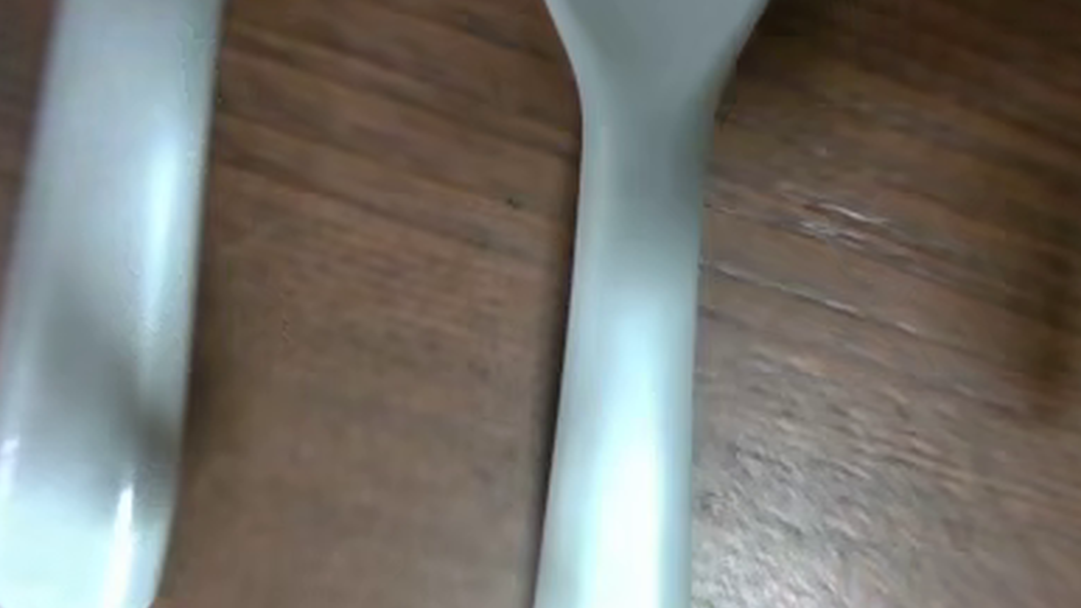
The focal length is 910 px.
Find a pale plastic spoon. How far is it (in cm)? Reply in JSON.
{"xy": [77, 466], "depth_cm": 10.3}
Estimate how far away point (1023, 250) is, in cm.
10.4
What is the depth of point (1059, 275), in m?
0.105
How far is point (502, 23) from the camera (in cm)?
9.4
